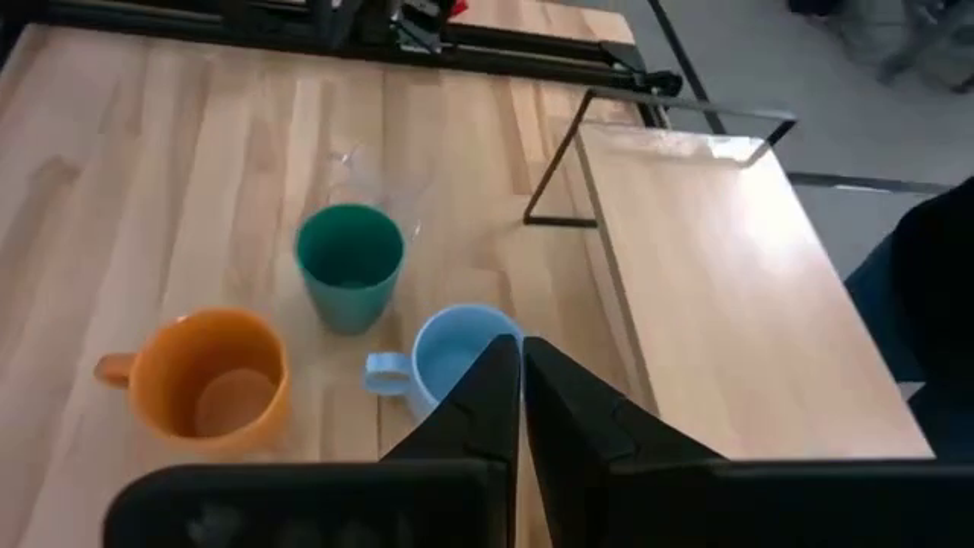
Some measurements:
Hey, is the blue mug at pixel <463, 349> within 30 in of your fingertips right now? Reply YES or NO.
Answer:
YES
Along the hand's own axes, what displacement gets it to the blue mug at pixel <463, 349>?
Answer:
1.1 in to the left; 5.5 in down; 9.9 in forward
